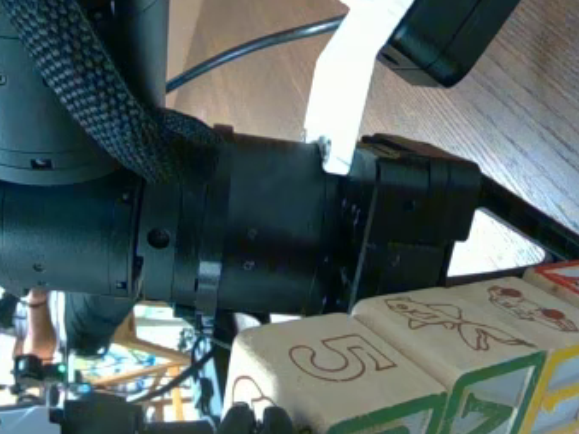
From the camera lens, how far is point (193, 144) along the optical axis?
0.519 ft

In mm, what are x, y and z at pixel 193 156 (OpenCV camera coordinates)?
(-27, -17, 156)

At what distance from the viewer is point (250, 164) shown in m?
0.16

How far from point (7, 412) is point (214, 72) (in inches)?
16.68

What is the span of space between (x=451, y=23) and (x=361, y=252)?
0.206 feet

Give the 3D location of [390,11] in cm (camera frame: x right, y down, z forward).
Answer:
(2.5, -5.1, 14.1)

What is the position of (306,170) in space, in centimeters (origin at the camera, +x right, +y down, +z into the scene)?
(0.5, -1.4, 16.3)

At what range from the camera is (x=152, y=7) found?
4.56 inches

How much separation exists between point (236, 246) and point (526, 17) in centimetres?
17.5

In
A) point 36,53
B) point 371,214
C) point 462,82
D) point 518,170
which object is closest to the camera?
point 36,53

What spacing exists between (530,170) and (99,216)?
0.579 feet

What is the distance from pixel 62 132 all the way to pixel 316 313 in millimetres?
91

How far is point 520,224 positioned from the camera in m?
0.19

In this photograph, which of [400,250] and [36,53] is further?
[400,250]

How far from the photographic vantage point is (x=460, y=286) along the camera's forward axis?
14.1cm

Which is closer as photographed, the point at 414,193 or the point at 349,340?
the point at 349,340

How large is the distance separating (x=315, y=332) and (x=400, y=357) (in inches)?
0.68

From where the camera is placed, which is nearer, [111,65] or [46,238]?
[111,65]

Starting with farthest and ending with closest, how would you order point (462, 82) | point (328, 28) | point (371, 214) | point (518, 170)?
1. point (462, 82)
2. point (518, 170)
3. point (328, 28)
4. point (371, 214)

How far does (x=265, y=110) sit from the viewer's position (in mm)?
500

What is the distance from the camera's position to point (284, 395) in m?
0.09

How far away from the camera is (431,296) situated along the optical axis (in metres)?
0.13

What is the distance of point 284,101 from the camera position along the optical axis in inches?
18.24
